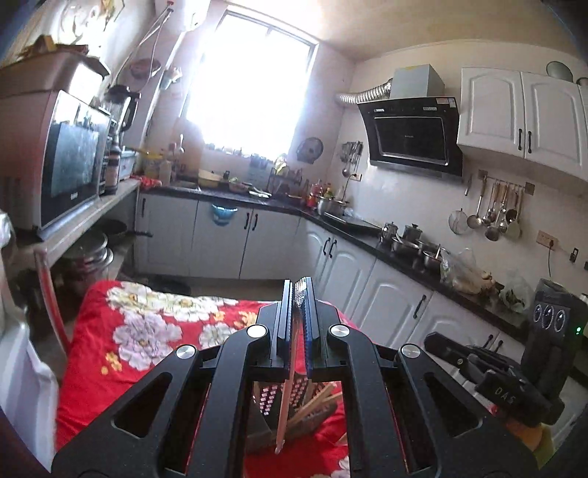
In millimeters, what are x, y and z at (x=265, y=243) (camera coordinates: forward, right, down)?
(1761, -214, 64)

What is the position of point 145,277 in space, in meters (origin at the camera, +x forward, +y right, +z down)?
(1.364, -1.067, 0.303)

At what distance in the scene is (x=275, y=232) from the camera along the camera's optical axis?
1.770 metres

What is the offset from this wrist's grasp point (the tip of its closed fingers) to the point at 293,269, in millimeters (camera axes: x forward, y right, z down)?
(1733, 4, 252)

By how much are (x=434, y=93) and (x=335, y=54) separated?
1.544 metres

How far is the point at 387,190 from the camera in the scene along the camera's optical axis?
1769mm

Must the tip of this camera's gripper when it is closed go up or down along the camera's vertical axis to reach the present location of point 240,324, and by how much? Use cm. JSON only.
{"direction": "down", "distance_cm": 19.3}

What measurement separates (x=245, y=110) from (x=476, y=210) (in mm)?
2110

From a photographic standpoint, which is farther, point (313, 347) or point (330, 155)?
point (330, 155)

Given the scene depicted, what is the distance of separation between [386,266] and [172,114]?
198.1cm

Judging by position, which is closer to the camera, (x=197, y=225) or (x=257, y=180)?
(x=197, y=225)

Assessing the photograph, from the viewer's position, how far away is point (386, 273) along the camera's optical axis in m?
1.105

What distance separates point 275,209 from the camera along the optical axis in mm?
1705

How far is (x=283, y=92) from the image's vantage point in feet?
6.604

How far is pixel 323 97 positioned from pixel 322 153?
64.5 cm

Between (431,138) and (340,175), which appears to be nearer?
(431,138)

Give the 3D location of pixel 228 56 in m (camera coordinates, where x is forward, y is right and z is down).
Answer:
(1.649, -0.644, -1.760)

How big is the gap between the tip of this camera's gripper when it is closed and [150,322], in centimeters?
47.3

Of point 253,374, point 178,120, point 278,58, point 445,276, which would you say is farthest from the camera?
point 278,58

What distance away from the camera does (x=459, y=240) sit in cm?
119.7

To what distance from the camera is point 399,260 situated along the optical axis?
1.040 metres

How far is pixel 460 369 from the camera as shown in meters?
0.122

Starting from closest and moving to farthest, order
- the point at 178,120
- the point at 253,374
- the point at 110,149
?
the point at 253,374 → the point at 110,149 → the point at 178,120

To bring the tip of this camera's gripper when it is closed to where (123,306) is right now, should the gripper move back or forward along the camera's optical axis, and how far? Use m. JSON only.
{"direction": "forward", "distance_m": 0.287}

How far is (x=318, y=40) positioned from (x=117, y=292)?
286.8 cm

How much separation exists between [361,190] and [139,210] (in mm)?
1827

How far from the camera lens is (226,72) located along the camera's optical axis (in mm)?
1712
